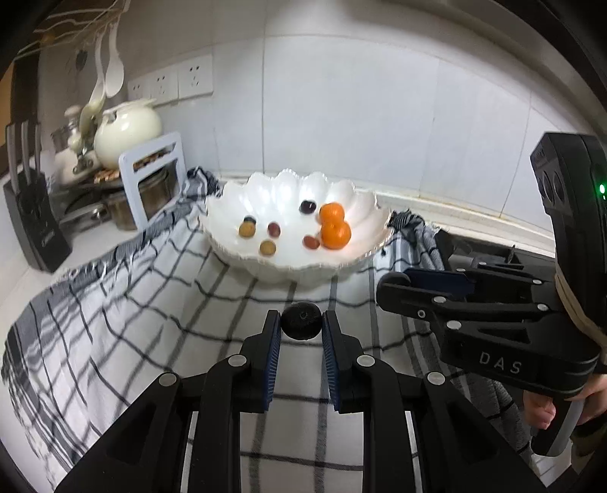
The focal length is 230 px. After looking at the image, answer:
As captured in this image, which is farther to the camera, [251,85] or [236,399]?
[251,85]

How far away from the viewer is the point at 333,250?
0.346 m

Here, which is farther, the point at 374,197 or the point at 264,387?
the point at 374,197

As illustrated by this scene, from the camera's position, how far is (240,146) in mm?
437

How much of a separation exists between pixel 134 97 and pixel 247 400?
25.46 inches

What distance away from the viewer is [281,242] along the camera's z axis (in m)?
0.360

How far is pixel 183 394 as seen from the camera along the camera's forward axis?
0.062m

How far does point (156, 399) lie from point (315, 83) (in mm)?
467

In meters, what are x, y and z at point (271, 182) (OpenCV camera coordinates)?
(-0.056, -0.142, 0.427)

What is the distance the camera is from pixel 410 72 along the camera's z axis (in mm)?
289

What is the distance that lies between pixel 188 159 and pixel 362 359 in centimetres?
55.0

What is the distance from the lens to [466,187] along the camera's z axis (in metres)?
0.406

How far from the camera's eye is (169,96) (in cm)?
35.9

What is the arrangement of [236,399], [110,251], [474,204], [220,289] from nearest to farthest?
1. [236,399]
2. [220,289]
3. [110,251]
4. [474,204]

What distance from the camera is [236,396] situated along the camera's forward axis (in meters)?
0.065

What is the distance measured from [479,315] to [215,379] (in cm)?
11.4

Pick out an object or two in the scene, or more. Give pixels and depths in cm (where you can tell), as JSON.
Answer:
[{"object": "matte dark round fruit", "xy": [302, 321], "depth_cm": 11.6}, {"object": "cream teapot", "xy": [127, 130], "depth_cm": 29.0}, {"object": "knife block", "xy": [32, 212]}, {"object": "white scalloped bowl", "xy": [242, 197], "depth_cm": 39.7}, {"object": "checked cloth", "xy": [151, 295], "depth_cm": 27.0}]

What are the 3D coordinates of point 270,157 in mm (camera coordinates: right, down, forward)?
(-63, -206, 447)
